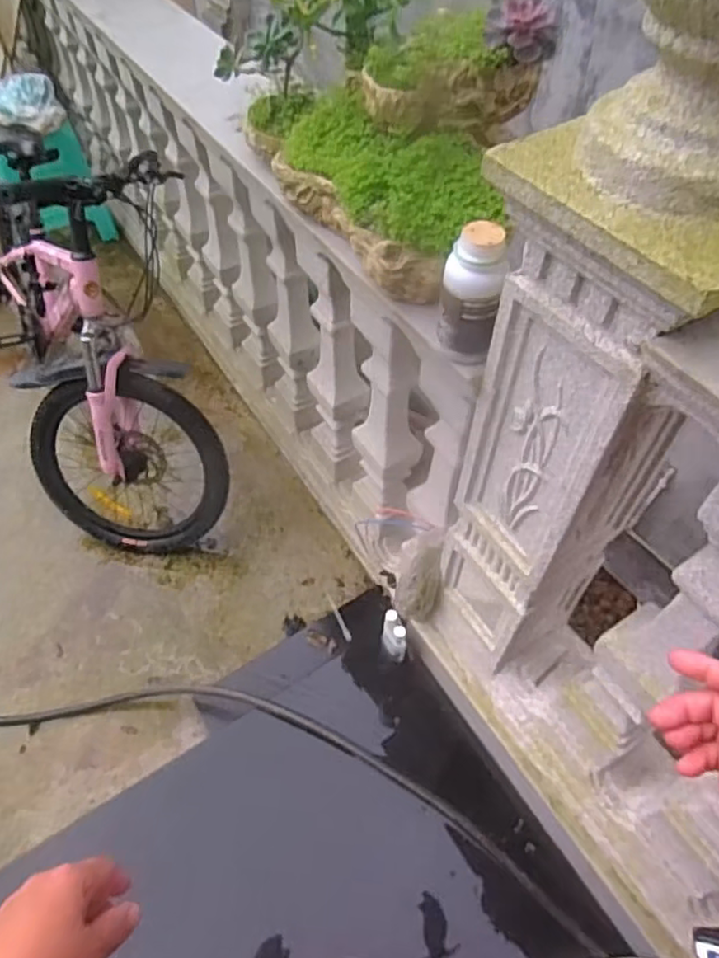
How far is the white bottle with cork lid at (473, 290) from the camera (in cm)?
77.9
